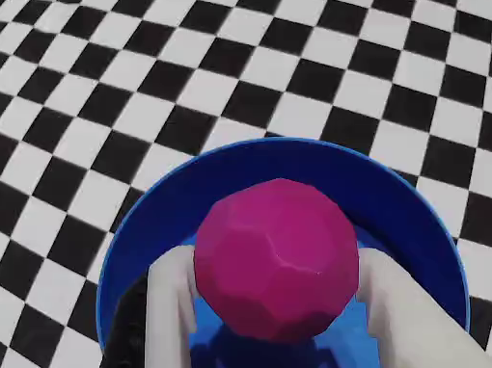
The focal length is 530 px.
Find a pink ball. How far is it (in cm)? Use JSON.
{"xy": [278, 250], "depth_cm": 10.1}
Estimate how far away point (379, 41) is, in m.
0.229
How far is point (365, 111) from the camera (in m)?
0.210
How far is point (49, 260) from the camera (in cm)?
17.3
